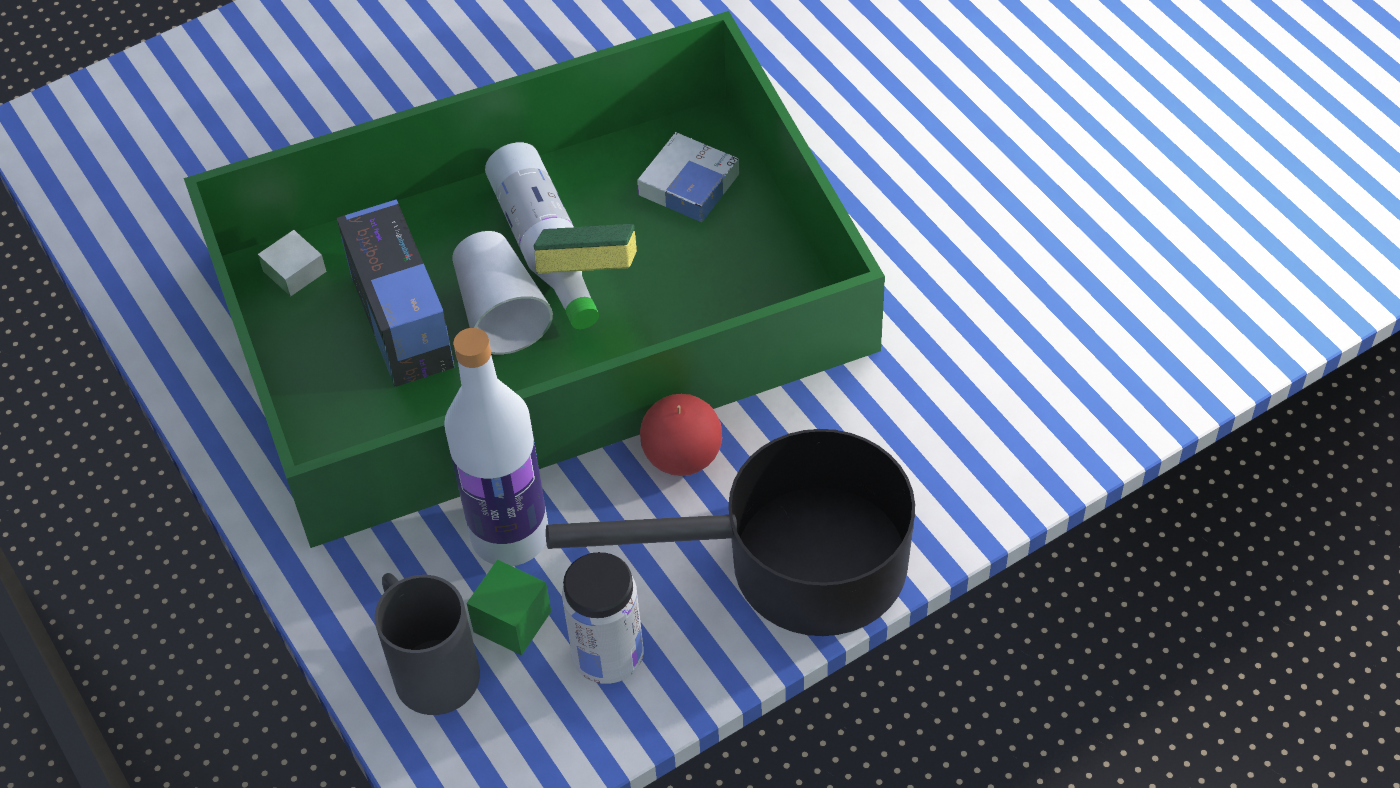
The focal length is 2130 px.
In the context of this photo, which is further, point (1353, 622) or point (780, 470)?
point (1353, 622)

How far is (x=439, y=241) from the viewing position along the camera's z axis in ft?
7.432

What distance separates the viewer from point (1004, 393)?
2126 mm

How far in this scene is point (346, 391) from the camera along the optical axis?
2.153 metres

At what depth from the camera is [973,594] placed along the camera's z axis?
2.970m

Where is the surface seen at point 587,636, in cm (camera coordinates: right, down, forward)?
(-9.9, 21.3, 187.7)

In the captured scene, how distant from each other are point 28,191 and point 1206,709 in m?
1.635

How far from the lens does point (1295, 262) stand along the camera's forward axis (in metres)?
2.211

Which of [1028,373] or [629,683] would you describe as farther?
[1028,373]

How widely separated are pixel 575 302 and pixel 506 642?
0.376 metres

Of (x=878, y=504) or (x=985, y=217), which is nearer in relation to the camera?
(x=878, y=504)

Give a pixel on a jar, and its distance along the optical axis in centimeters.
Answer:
(602, 617), 185.2 centimeters

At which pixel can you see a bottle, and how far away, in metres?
(535, 214), 2.204 metres

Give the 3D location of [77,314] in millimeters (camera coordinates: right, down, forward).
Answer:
(-969, -124, 3323)

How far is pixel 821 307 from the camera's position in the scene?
2065 millimetres

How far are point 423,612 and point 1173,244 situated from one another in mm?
877

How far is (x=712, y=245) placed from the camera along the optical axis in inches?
88.53

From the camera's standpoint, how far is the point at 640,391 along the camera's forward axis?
2057 millimetres

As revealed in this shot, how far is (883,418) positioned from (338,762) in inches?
43.26
